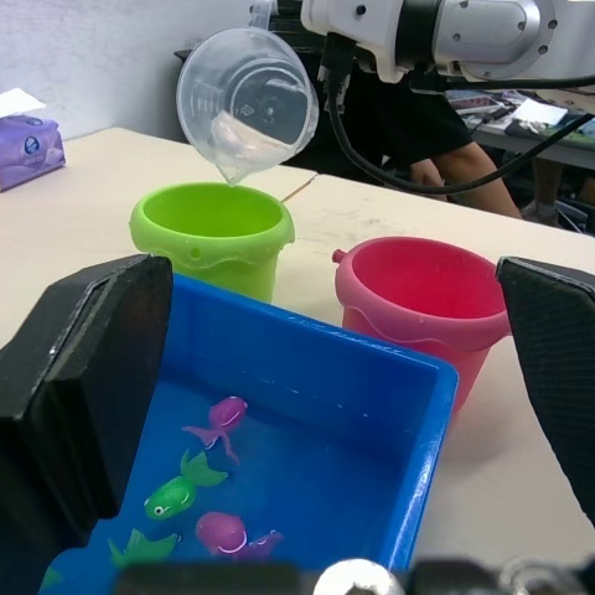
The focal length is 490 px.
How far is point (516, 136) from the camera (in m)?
1.088
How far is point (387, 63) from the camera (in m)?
0.292
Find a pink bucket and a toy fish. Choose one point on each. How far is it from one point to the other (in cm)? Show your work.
Pink bucket: pixel (427, 296), depth ≈ 33.2 cm
Toy fish: pixel (176, 495), depth ≈ 22.4 cm
Offset in the image plane ≈ 16.9 cm
Depth offset = 33.2 − 22.4 = 10.8 cm
Total distance = √(offset in the image plane² + depth offset²) = √(16.9² + 10.8²) = 20.1 cm
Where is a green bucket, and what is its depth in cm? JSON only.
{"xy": [215, 228], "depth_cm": 37.8}
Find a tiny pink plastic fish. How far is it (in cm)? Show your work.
Pixel: (226, 414)
Edge pixels: (209, 448), (234, 396)
Span in pixels = √((234 − 209)² + (448 − 396)²) = 58 px
Real span ≈ 3.3 cm
Depth = focal length × real span / span in pixels = 490 × 3.3 / 58 = 27.9 cm
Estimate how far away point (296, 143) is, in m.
0.311
